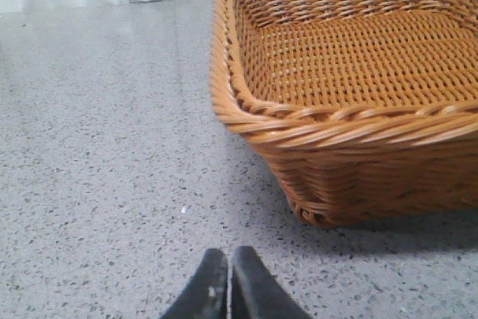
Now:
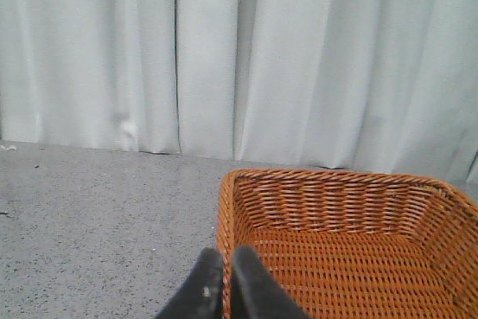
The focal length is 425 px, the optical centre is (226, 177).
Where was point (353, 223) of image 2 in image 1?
[369, 6]
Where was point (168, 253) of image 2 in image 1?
[169, 63]
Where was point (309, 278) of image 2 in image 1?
[324, 51]
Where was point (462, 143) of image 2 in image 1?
out of view
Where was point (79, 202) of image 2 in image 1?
[71, 42]
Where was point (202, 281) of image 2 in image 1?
on the gripper
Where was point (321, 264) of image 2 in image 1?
[337, 40]
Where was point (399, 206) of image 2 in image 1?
out of view
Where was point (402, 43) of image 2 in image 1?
out of view
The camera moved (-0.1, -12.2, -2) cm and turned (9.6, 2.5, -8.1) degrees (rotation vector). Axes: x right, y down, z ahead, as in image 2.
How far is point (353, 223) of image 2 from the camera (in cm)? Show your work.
In image 1: (369, 6)
Lens distortion: small
With the camera's turn undone = (369, 6) rotated by (-9.6, -2.5, 8.1) degrees = (359, 105)
Shift in y = 105 - 223 = -118 px
Pixels from centre = 105 - 177 = -72 px
Depth = (focal length * move down - pixels from centre * move ahead) / shift = (425 * (-12.2) - (-72) * (-2)) / (-118) = (-5185 - 144) / (-118) = -5329 / (-118) = 45.2 cm
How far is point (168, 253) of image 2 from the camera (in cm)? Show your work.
In image 1: (169, 63)
Lens distortion: small
With the camera's turn undone = (169, 63) rotated by (-9.6, -2.5, 8.1) degrees = (163, 128)
Shift in y = 128 - 253 = -125 px
Pixels from centre = 128 - 177 = -49 px
Depth = (focal length * move down - pixels from centre * move ahead) / shift = (425 * (-12.2) - (-49) * (-2)) / (-125) = (-5185 - 98) / (-125) = -5283 / (-125) = 42.3 cm
